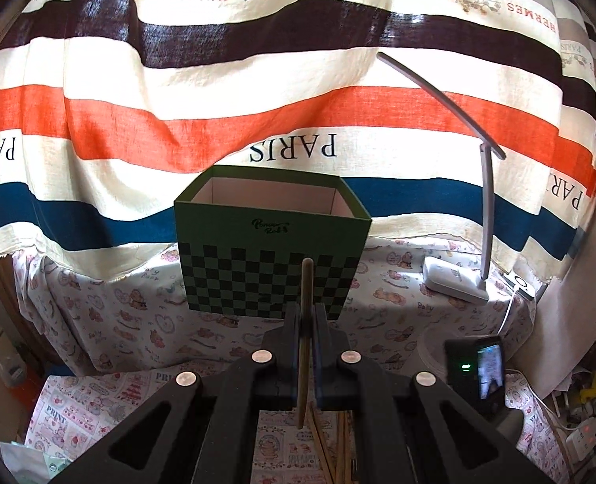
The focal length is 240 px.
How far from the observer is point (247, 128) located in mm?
236

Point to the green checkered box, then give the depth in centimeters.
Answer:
(272, 255), 21.7 centimeters

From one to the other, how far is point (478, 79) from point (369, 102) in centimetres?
17.8

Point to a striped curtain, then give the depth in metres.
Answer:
[263, 113], 0.228 metres

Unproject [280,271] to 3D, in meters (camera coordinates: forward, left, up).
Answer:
(0.228, 0.017, -0.028)

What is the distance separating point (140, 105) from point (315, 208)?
0.842ft

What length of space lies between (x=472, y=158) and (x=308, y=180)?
0.260m

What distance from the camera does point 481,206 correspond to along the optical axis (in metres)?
0.315

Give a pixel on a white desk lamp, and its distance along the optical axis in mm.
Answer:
(454, 280), 336 mm

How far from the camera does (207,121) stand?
0.217m

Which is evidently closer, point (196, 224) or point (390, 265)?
point (196, 224)

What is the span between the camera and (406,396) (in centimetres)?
6.0

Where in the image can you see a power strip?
(580,433)

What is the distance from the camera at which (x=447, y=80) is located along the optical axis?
9.41 inches

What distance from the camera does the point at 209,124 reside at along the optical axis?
22.0cm

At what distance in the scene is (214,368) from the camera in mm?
325

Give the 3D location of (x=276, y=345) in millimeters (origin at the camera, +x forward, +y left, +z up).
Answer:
(88, 8, -40)

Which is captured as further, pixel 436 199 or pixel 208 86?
pixel 436 199

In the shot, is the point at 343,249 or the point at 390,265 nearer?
the point at 343,249

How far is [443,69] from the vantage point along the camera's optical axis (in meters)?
0.232

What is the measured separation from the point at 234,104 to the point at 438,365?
0.405m
